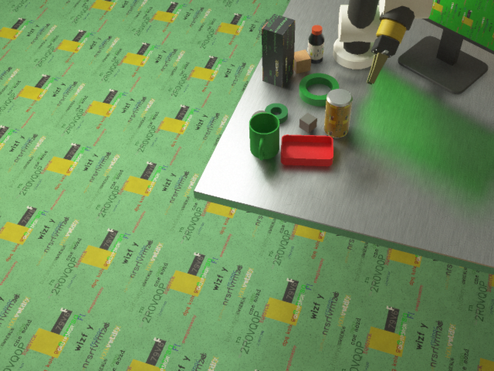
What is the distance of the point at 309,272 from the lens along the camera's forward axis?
218.8cm

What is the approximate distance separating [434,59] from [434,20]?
126 mm

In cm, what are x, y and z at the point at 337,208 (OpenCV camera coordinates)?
(22.1, 5.5, 153.0)

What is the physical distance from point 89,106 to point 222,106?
0.58 metres

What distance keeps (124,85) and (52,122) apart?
364 mm

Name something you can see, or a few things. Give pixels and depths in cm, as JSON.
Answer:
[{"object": "cube", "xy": [302, 62], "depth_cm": 181.8}, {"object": "bottle", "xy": [316, 45], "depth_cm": 182.0}]

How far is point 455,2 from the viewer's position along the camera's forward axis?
1.69m

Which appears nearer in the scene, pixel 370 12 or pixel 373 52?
pixel 373 52

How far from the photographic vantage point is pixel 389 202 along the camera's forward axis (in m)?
1.54

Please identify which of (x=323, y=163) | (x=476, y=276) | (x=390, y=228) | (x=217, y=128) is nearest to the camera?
(x=390, y=228)

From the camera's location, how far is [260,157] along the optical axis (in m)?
1.58

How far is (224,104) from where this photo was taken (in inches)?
107.76

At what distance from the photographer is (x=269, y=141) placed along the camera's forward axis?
1589mm

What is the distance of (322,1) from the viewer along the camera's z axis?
2071 millimetres

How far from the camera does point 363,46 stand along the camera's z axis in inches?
71.62

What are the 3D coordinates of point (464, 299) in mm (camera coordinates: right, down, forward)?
(726, 381, 2102)

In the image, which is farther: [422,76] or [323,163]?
[422,76]

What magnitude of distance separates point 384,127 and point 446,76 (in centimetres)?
27.5
